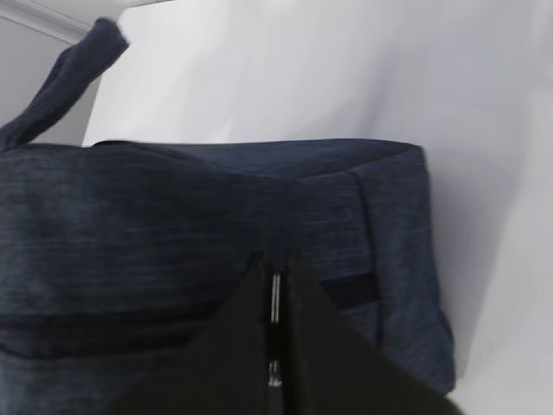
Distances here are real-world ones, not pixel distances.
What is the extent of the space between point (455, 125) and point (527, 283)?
9.4cm

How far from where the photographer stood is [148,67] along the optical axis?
2.021 ft

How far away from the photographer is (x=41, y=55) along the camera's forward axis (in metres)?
0.87

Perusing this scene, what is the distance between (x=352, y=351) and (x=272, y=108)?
1.089 ft

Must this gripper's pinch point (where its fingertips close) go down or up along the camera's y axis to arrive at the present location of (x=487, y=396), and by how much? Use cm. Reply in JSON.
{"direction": "down", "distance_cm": 7.6}

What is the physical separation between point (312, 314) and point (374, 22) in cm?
27.6

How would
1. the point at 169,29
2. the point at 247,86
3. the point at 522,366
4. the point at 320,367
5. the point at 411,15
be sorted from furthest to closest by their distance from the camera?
the point at 169,29 > the point at 247,86 > the point at 411,15 > the point at 522,366 > the point at 320,367

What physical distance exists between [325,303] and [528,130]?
0.18m

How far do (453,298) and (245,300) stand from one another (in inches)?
7.11

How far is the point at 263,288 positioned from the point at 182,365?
0.099 ft

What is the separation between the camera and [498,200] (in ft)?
0.73

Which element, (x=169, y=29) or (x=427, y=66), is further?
(x=169, y=29)

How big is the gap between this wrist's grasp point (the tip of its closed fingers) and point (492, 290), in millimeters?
150

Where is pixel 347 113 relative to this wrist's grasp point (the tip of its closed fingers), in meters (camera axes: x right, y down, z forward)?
(0.053, -0.084, 0.194)

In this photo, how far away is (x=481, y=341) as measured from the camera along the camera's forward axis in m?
0.22

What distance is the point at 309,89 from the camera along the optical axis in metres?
0.35

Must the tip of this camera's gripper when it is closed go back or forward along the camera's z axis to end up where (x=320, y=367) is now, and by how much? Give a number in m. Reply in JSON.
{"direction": "back", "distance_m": 0.054}

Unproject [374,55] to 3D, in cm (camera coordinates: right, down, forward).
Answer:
(6.9, -9.7, 30.4)

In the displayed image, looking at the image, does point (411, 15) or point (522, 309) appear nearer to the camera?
point (522, 309)

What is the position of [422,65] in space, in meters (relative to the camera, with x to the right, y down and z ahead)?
(0.093, -0.081, 0.273)

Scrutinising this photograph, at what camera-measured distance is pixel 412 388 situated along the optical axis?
0.06m

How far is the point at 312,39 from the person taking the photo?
0.36m

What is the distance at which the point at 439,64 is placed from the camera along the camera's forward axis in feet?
0.87

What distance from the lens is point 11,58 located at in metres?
0.84

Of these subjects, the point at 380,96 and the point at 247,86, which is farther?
the point at 247,86

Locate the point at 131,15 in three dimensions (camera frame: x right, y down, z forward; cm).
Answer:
(-24.2, -29.1, 70.5)

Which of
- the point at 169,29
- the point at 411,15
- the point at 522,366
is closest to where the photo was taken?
the point at 522,366
